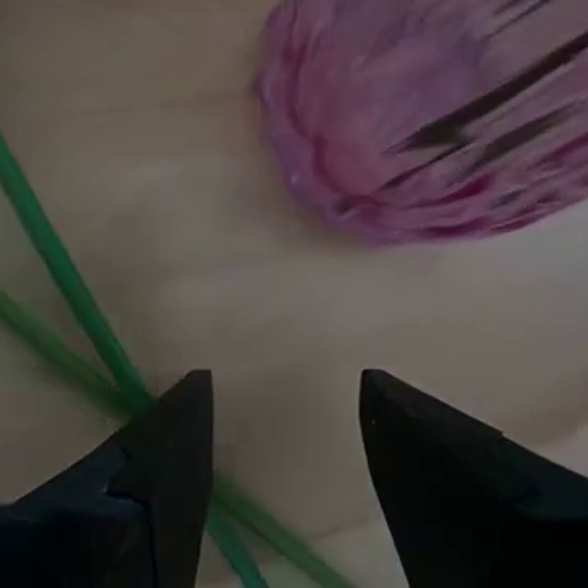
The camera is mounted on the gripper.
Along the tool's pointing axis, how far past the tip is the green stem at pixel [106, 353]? 12 millimetres.
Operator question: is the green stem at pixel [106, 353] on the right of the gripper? No.
